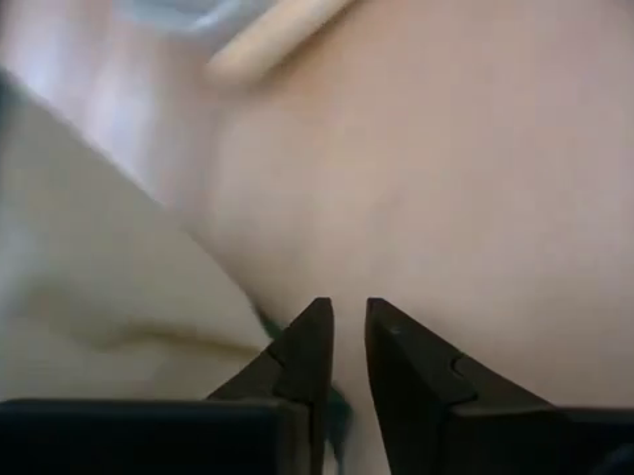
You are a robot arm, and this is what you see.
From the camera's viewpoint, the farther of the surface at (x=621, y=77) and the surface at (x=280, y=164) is the surface at (x=280, y=164).
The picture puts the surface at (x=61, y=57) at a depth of 258 mm.
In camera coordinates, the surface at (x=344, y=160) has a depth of 150 mm.
